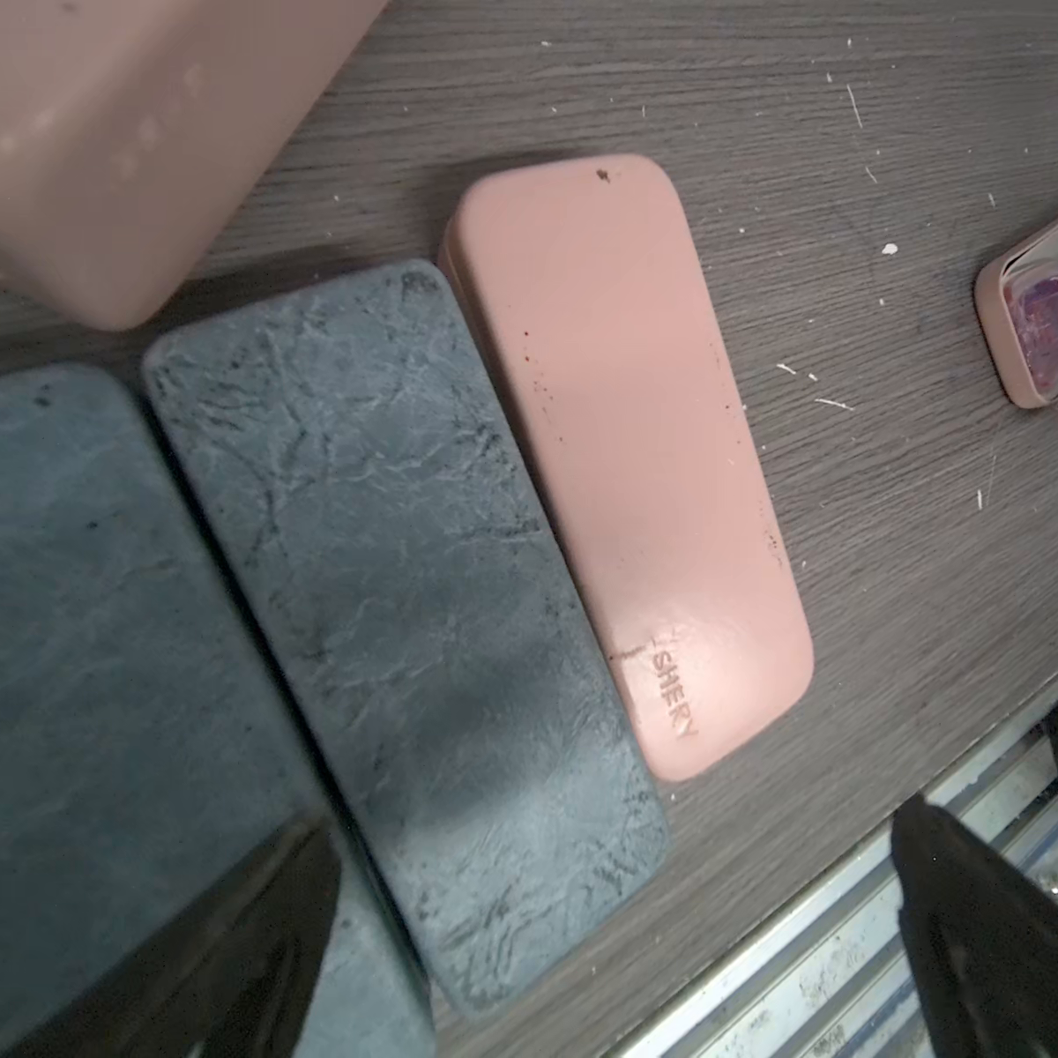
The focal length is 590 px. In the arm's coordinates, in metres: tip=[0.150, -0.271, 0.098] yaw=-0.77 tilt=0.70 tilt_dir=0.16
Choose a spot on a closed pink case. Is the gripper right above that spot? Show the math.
Closed pink case: pixel (626, 459)
Spot straight below the gripper: (511, 757)
Error right in the picture ≈ 0.031 m
Error up in the picture ≈ 0.068 m
Picture right, in the arm's axes = (cos(yaw), sin(yaw)) = (cos(-0.77), sin(-0.77)) = (0.718, -0.696)
Picture up, in the arm's axes = (-sin(yaw), cos(yaw)) = (0.696, 0.718)
Move = error right × picture right + error up × picture up = 0.031 × (0.718, -0.696) + 0.068 × (0.696, 0.718) = (0.070, 0.027) m
Goal = tip + move = (0.150, -0.271) + (0.070, 0.027) = (0.220, -0.244) m
Distance to move = √(0.070² + 0.027²) = 0.075 m
Lined up (within 0.02 m)? 0.075 ≥ 0.02, so no
